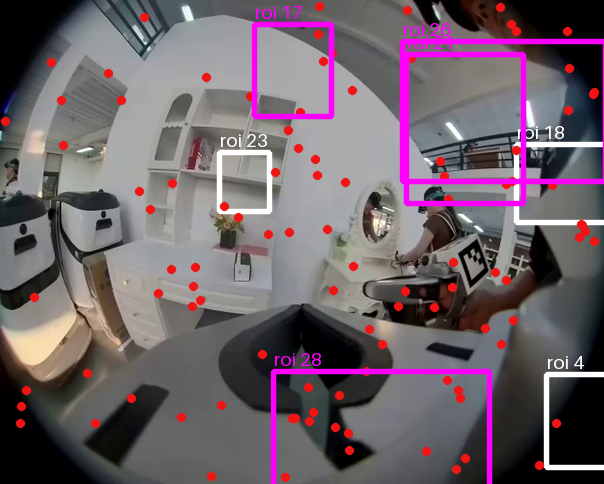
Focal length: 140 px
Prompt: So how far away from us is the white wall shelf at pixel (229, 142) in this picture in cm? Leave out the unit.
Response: 94.8

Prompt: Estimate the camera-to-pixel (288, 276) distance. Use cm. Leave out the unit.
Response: 128.0

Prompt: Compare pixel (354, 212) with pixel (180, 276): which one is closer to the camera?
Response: pixel (180, 276)

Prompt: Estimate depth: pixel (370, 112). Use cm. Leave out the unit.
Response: 112.0

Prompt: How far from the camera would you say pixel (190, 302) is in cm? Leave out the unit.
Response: 55.1

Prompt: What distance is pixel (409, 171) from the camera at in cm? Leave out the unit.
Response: 135.8

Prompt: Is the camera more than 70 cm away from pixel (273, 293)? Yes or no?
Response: Yes.

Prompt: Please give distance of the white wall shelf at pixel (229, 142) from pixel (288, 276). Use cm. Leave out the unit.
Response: 125.9

